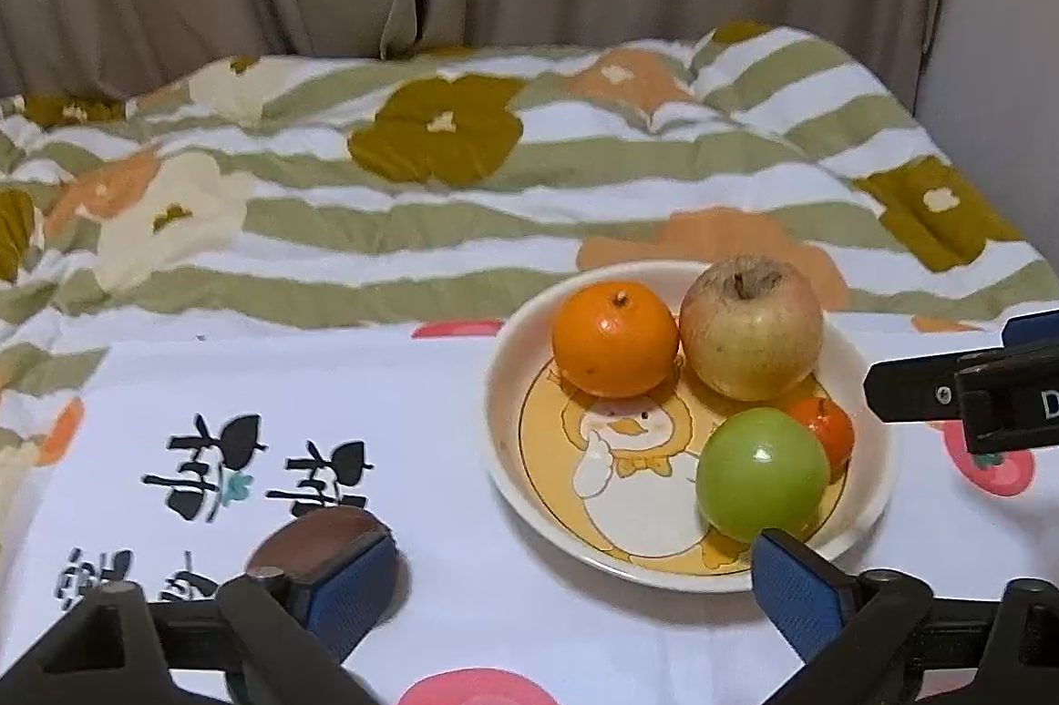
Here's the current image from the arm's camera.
Compared to 8.8 centimeters, is the orange at (615, 337) wider? Yes or no?
no

Depth of the orange at (615, 337) from the viewer? Reply in plain English.
31.3 centimeters from the camera.

Tell me if the green apple at (762, 469) would slide into a 2 centimeters opening without touching the sides. Yes or no?
no

Determine whether the cream plate at (615, 505) or the green apple at (762, 469) is closer to the camera. Reply in plain English.
The green apple is closer to the camera.

